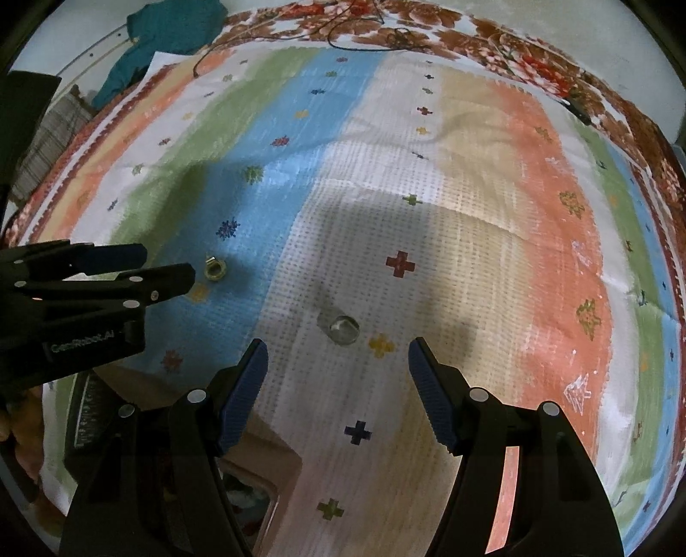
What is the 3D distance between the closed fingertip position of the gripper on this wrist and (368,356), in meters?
0.04

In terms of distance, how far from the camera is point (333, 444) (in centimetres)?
13.9

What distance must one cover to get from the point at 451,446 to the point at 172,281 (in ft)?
0.47

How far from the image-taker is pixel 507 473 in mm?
120

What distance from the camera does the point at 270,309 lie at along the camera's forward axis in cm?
17.4

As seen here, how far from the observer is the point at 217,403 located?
0.232ft

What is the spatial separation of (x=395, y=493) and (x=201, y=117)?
454 mm

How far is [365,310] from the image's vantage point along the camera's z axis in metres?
0.17

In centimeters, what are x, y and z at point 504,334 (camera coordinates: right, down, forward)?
(11.6, 3.9, 16.0)

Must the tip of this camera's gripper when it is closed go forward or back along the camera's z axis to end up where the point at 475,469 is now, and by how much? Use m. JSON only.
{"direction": "back", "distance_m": 0.084}

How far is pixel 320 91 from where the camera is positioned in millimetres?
285

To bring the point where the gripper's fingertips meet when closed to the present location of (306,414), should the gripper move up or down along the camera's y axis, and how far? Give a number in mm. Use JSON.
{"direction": "down", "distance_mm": 47}

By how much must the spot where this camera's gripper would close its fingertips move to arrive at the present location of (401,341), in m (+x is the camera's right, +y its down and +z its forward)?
(0.036, 0.002, 0.032)

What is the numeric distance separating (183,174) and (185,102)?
21.6cm

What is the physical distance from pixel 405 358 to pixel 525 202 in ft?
0.62

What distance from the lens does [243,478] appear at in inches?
3.09

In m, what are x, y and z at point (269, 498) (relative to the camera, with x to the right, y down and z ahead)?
(-0.029, 0.087, 0.075)

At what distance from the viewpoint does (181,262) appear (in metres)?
0.19

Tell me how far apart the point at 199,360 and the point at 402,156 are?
240mm

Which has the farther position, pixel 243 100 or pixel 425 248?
pixel 243 100

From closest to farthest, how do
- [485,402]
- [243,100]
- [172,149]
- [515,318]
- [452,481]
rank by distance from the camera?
[485,402], [452,481], [515,318], [172,149], [243,100]

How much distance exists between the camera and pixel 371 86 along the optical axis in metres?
0.29

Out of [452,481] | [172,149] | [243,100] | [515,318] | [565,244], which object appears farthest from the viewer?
[243,100]

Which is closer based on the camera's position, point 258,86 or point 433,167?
point 433,167

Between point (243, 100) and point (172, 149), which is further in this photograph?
point (243, 100)

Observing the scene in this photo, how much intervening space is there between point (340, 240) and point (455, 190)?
110 millimetres

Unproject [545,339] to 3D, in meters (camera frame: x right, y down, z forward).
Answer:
(0.157, 0.046, 0.157)
